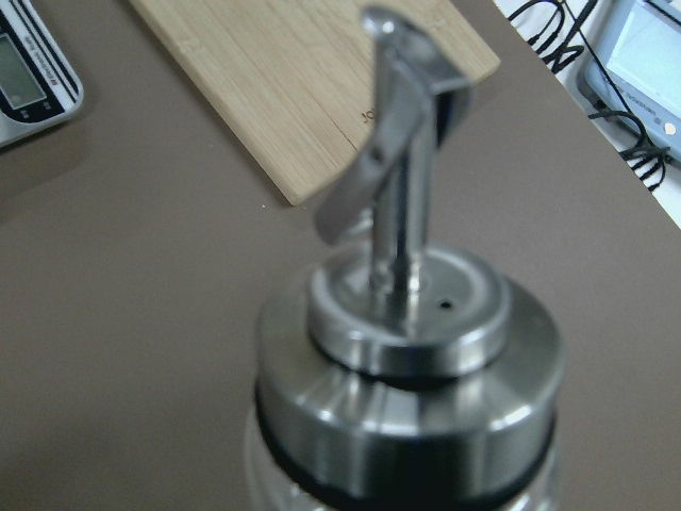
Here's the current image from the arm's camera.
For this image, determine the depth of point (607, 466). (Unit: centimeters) Estimated at 36.9 centimeters.
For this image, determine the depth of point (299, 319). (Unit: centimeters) Estimated at 20.1 centimeters.
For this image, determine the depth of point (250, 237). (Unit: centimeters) Estimated at 35.2 centimeters.
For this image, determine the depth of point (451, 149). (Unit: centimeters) Estimated at 41.9 centimeters.
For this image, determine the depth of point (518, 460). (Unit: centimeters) Estimated at 18.0 centimeters.
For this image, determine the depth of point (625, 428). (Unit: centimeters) Estimated at 38.2 centimeters.
